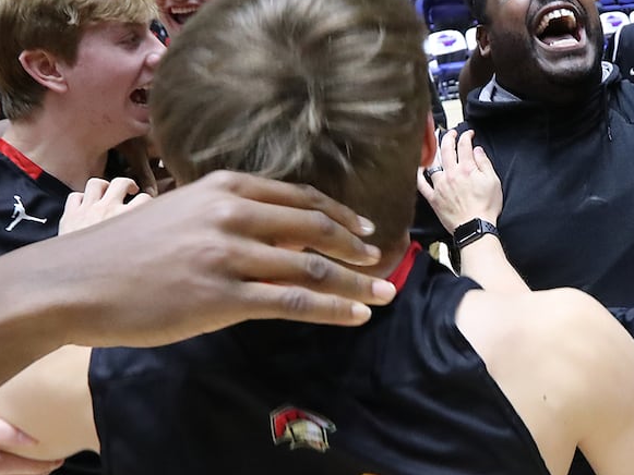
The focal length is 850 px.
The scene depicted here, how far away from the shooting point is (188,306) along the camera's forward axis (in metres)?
0.82

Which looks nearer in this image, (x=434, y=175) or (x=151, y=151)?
(x=434, y=175)

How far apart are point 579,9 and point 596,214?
0.55 metres

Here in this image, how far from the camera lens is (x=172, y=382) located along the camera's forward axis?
41.6 inches

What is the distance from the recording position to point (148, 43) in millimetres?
2196

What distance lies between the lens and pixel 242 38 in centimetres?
95

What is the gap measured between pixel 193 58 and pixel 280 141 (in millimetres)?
139

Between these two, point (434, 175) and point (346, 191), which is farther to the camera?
point (434, 175)

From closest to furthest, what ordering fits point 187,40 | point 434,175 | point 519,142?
point 187,40 → point 434,175 → point 519,142

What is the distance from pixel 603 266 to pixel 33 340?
1.49 metres

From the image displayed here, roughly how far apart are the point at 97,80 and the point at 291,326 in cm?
127

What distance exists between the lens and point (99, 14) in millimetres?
2091

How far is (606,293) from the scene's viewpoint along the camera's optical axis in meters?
1.98

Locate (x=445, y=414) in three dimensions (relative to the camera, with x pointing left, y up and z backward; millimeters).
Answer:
(-154, -211, -992)

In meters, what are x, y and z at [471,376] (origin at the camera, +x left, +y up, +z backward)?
(-0.18, -0.16, -0.98)

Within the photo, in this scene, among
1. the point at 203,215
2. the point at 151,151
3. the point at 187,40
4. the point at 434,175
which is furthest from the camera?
the point at 151,151

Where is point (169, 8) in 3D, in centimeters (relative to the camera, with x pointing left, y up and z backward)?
(50, 80, -320)

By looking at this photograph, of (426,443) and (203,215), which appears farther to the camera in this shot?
(426,443)

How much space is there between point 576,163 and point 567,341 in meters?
1.18

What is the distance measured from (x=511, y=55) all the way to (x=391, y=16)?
1.31 meters

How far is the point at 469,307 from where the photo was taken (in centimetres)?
103

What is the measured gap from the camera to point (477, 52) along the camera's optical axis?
2610 millimetres

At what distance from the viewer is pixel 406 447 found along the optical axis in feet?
3.30
